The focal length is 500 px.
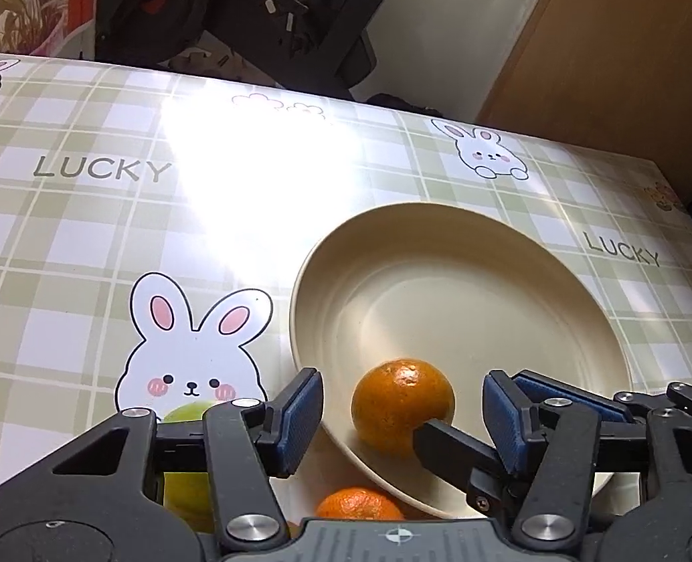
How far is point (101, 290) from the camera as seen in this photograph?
23.2 centimetres

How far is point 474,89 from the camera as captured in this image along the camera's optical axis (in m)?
1.31

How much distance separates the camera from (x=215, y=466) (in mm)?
80

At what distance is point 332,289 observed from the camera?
0.841 feet

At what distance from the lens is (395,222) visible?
0.29m

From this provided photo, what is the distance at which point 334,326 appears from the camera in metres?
0.25

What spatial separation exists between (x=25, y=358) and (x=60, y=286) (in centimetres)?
4.4

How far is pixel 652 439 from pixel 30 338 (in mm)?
242

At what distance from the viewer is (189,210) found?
0.28 metres

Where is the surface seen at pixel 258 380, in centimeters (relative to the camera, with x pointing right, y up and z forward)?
(-4.1, -4.6, 22.7)

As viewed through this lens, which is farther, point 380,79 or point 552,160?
point 380,79

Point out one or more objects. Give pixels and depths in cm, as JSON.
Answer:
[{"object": "plate", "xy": [478, 292], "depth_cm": 29.6}, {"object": "orange", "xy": [403, 407], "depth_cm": 19.0}]

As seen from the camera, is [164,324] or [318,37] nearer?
[164,324]

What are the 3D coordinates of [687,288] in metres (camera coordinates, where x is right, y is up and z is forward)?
(0.305, -0.009, 0.375)

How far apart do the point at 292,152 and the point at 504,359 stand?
7.81 inches

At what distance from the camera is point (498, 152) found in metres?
0.42

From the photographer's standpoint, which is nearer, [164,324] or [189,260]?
[164,324]

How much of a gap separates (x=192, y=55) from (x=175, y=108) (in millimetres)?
903
